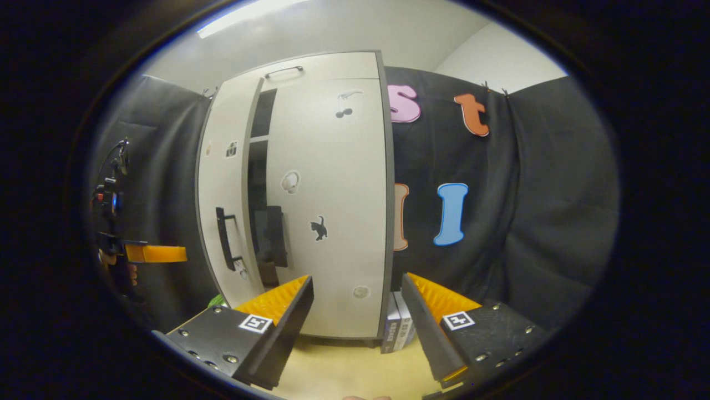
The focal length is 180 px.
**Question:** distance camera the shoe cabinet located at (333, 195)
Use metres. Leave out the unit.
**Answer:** 0.345

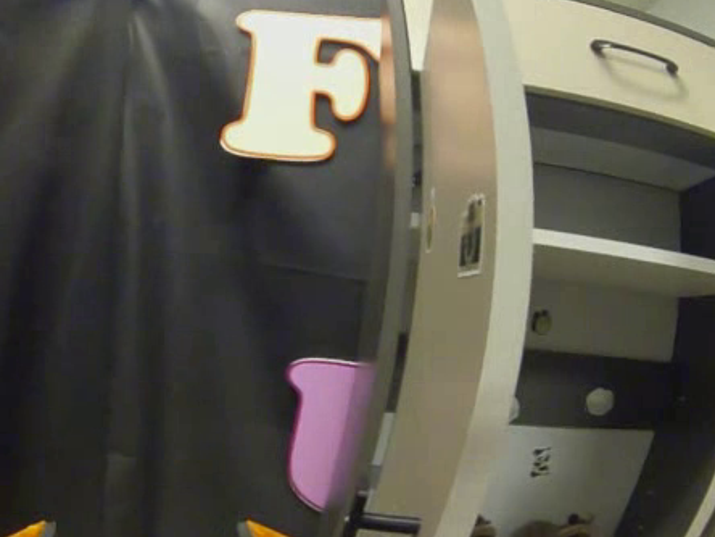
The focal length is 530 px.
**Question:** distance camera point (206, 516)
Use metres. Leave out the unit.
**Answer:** 0.734

